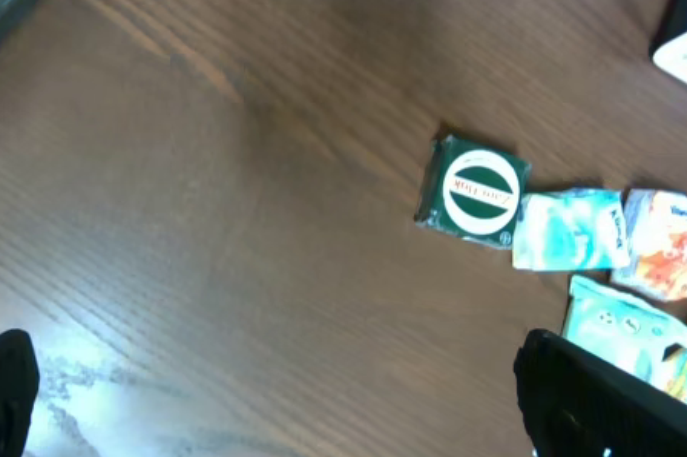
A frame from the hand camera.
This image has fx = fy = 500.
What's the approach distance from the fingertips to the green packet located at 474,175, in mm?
230

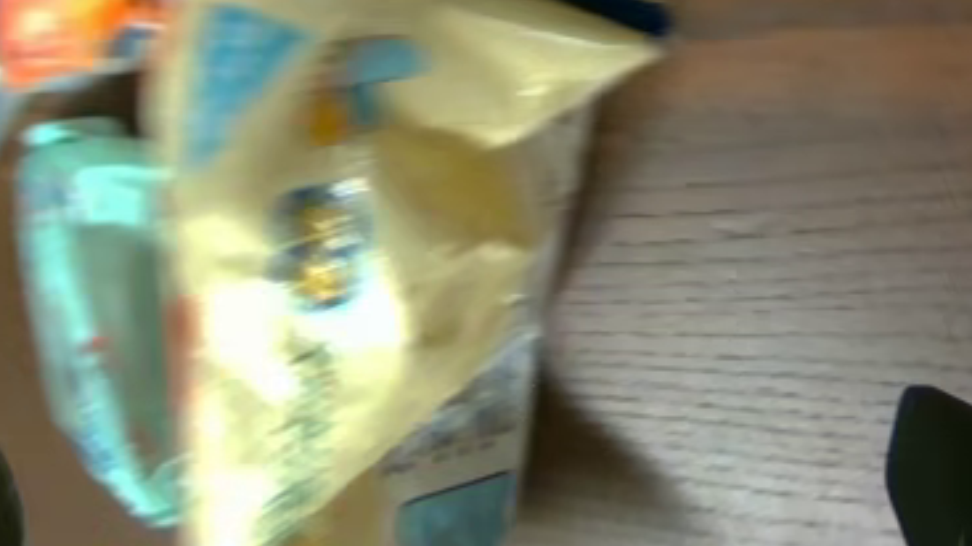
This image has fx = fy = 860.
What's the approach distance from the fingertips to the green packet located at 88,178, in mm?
115

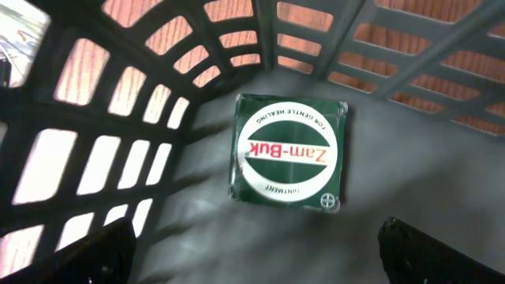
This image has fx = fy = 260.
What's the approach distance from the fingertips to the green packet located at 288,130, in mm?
68

